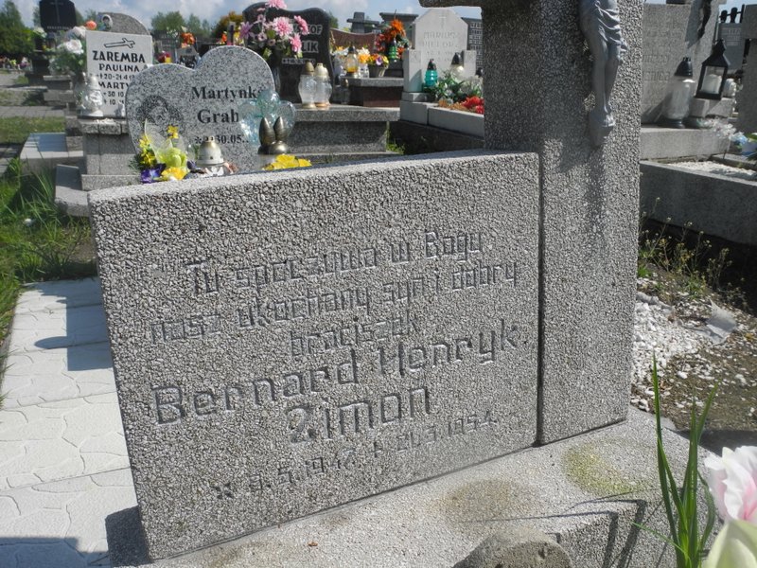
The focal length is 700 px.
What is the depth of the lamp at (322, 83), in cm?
486.7
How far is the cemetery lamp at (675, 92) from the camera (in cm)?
332.8
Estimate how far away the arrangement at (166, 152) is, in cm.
242.0
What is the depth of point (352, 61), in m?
5.741
